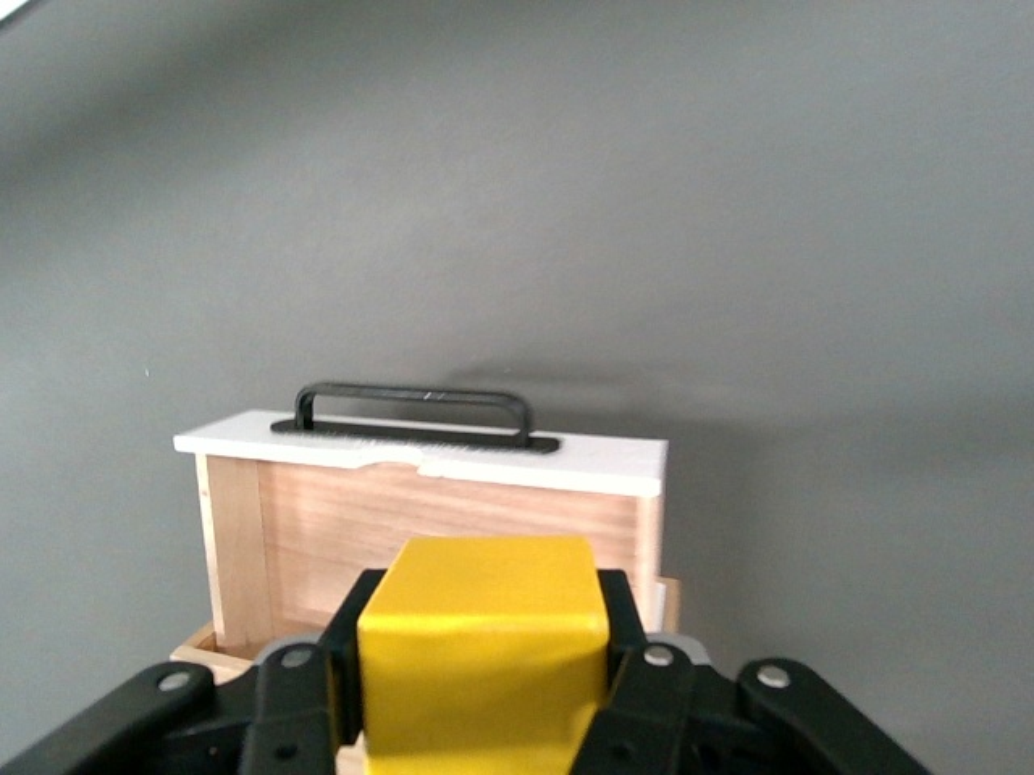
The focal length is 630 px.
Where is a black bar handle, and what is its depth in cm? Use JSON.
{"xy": [522, 439], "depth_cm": 39.1}
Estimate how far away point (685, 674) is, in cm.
10.9
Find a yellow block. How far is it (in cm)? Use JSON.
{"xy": [482, 630], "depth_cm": 11.2}
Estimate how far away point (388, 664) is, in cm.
11.4
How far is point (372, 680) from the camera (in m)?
0.115
